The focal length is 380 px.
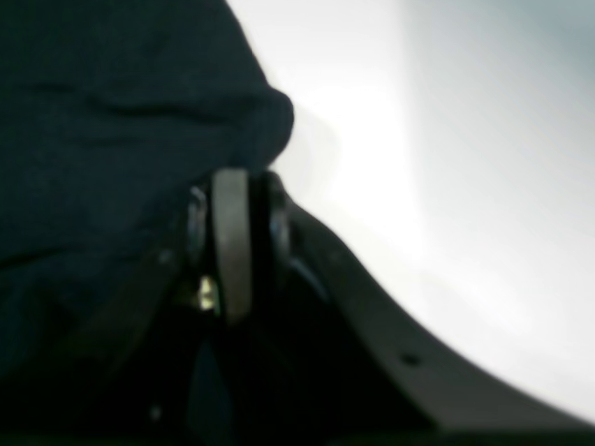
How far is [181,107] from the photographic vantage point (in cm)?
12.0

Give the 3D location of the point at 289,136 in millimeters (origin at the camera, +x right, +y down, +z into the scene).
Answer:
(-3, -28, 123)

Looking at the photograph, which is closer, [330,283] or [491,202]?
[330,283]

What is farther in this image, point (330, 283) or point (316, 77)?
point (316, 77)

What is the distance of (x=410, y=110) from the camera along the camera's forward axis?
0.130 metres

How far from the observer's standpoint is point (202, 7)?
0.132 metres

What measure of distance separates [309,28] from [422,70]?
4.1 cm

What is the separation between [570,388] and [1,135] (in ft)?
0.614

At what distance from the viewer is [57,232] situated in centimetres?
10.9

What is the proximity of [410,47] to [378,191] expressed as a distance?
2.10 inches

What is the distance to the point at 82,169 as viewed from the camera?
0.115 meters

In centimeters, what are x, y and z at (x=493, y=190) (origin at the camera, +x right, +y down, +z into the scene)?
(5.9, -1.0, 12.5)

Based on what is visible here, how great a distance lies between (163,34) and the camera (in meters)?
0.126

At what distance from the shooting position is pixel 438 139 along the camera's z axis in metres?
0.128

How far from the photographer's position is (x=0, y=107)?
118mm

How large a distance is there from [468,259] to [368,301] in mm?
61

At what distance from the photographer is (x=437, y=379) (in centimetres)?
5.6

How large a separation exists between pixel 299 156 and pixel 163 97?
0.048 meters

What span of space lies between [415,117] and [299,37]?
48 mm

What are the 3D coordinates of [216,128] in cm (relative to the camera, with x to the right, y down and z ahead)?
(-2.6, -3.0, 11.9)

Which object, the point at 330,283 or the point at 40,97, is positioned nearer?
the point at 330,283
